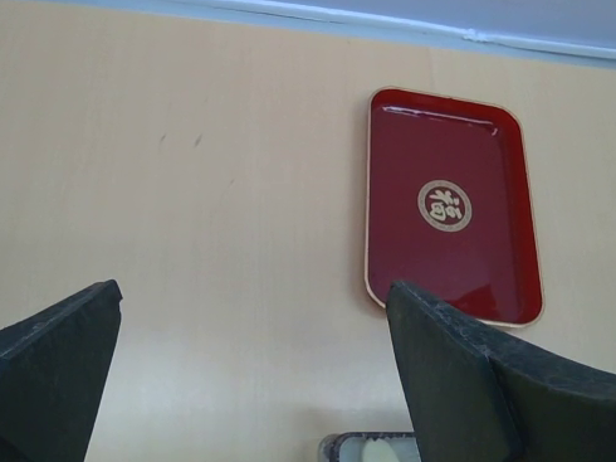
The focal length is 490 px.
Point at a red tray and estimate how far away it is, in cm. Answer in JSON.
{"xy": [449, 204], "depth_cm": 48.2}
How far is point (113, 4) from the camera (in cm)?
51.9
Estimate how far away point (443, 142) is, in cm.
51.0
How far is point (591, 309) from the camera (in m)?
0.46
